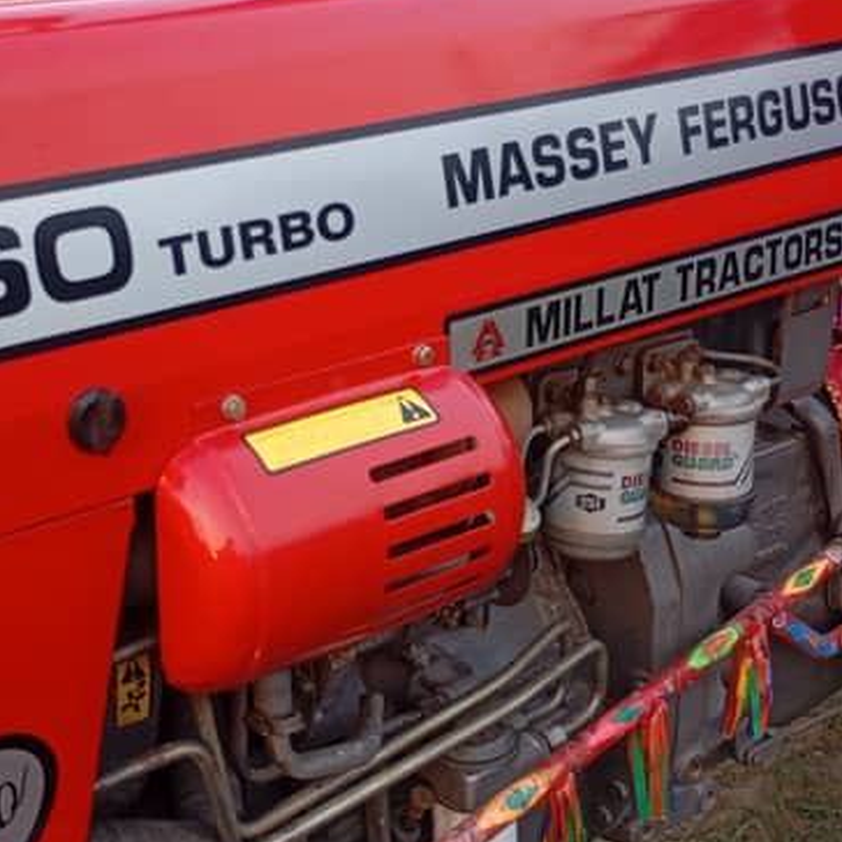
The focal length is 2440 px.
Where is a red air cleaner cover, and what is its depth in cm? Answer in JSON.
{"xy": [329, 526], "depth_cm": 173.6}
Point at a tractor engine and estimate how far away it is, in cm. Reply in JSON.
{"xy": [433, 628], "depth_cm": 210.0}
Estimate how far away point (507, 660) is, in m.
2.14
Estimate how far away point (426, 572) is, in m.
1.82
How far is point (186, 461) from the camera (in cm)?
172.1
